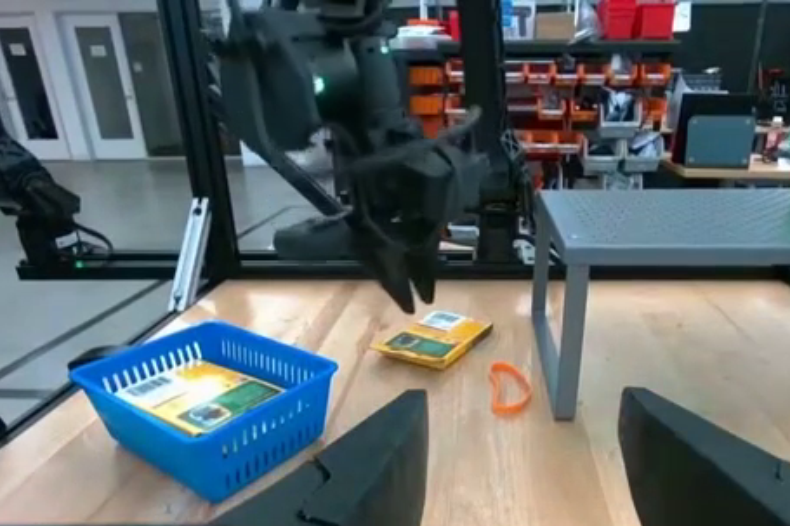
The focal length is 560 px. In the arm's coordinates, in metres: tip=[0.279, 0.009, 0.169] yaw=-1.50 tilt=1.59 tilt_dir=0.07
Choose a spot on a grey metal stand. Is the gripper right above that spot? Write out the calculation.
Grey metal stand: at (686, 226)
Spot straight below the gripper: below the image
Gap right in the image ≈ 0.150 m
Gap up in the image ≈ 0.312 m
Image right, in the arm's axes = (cos(yaw), sin(yaw)) = (cos(-1.50), sin(-1.50)) = (0.071, -0.997)
Image up, in the arm's axes = (-sin(yaw), cos(yaw)) = (0.997, 0.071)
Move = gap right · image right + gap up · image up = 0.150 · (0.071, -0.997) + 0.312 · (0.997, 0.071) = (0.322, -0.127) m
New position = tip + move = (0.279, 0.009) + (0.322, -0.127) = (0.601, -0.118) m
Distance to move = √(0.322² + (-0.127)²) = 0.346 m
Lined up (within 0.02 m)? 0.346 ≥ 0.02, so no
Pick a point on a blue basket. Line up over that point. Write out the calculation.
Blue basket: at (216, 460)
Spot straight below the gripper: below the image
Gap right in the image ≈ -0.158 m
Gap up in the image ≈ 0.184 m
Image right, in the arm's axes = (cos(yaw), sin(yaw)) = (cos(-1.50), sin(-1.50)) = (0.071, -0.997)
Image up, in the arm's axes = (-sin(yaw), cos(yaw)) = (0.997, 0.071)
Move = gap right · image right + gap up · image up = -0.158 · (0.071, -0.997) + 0.184 · (0.997, 0.071) = (0.172, 0.171) m
New position = tip + move = (0.279, 0.009) + (0.172, 0.171) = (0.451, 0.180) m
Distance to move = √(0.172² + 0.171²) = 0.243 m
Lined up before moving (within 0.02 m)? 0.243 ≥ 0.02, so no
